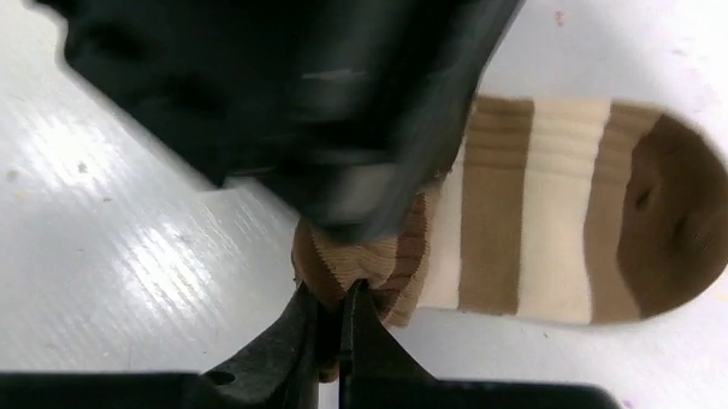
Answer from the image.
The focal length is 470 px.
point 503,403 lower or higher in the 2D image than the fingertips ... lower
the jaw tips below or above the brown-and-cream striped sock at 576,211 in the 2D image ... below
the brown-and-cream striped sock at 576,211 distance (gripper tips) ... 3.6 in
